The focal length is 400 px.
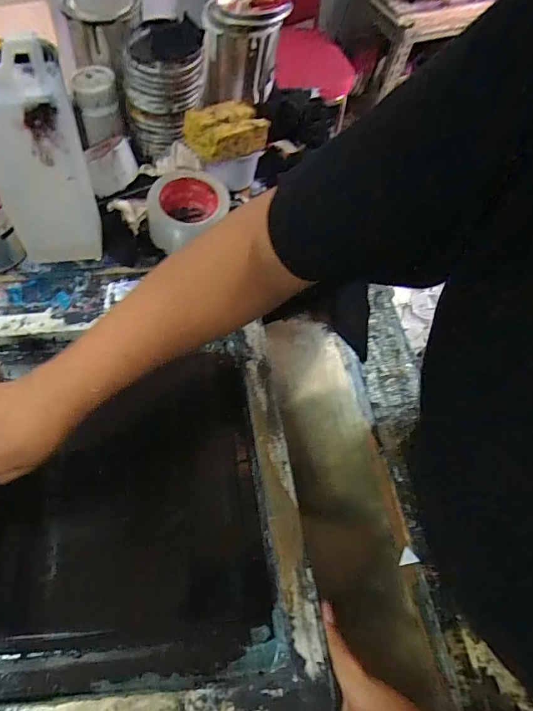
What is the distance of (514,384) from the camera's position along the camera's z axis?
52.9 centimetres

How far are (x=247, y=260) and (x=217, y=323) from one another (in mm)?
55

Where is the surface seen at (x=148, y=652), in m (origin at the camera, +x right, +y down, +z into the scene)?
(-0.104, 0.258, 0.297)

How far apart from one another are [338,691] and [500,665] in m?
0.156

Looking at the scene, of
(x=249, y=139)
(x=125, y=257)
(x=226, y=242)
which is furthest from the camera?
(x=249, y=139)

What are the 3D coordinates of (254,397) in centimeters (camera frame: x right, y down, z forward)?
(-2.1, 4.9, 42.1)

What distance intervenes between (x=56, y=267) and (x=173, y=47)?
0.332 meters

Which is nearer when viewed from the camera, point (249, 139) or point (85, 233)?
point (85, 233)

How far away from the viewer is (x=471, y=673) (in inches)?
13.75

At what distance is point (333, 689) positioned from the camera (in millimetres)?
290

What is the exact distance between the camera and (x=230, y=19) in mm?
599

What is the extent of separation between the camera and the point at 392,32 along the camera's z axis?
5.810ft

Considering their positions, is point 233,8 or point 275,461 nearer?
point 275,461

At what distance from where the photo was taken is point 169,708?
25.7cm

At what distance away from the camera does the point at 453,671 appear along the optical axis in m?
0.347

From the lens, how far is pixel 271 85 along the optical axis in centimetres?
69.7

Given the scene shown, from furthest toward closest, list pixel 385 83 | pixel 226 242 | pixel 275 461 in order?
1. pixel 385 83
2. pixel 275 461
3. pixel 226 242

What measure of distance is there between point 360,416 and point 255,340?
5.74 inches

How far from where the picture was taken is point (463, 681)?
1.126 ft

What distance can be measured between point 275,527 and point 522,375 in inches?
13.69

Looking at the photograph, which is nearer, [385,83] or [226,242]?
[226,242]

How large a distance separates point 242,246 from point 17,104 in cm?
24.4

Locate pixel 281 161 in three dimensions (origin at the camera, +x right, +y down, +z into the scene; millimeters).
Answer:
(4, -287, 681)
